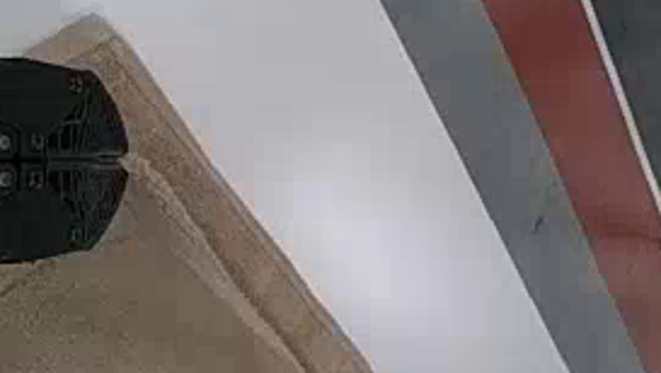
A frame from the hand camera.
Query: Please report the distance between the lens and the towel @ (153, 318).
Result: Looks like 27.7 centimetres.
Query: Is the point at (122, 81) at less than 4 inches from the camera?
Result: nope
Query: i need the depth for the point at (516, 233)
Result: Somewhere near 205.4 centimetres.
